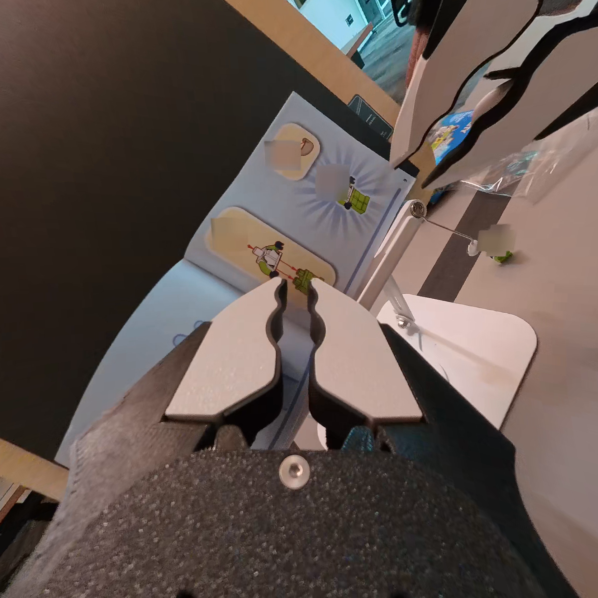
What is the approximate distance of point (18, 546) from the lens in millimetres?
2832

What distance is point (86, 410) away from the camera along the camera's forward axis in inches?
5.48

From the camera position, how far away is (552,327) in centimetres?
22.8

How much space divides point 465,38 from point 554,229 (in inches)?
10.19

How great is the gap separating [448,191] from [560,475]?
0.376 metres

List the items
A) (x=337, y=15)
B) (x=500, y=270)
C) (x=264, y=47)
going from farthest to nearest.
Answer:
(x=337, y=15) → (x=500, y=270) → (x=264, y=47)

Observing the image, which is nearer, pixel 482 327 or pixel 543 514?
pixel 543 514

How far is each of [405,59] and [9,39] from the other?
4167 millimetres

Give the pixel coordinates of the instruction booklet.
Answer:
(310, 207)

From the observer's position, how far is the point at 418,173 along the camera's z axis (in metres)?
0.192

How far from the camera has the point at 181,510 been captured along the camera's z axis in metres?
0.043

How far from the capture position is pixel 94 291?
0.462 ft

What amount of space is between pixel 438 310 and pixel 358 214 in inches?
7.75

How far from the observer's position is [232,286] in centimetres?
15.7

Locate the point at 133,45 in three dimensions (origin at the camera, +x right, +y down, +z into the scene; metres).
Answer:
(-0.100, -0.153, 0.151)

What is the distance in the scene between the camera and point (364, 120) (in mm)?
184

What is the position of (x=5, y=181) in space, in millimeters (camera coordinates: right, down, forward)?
(-157, -63, 135)

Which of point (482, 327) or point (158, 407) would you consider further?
point (482, 327)
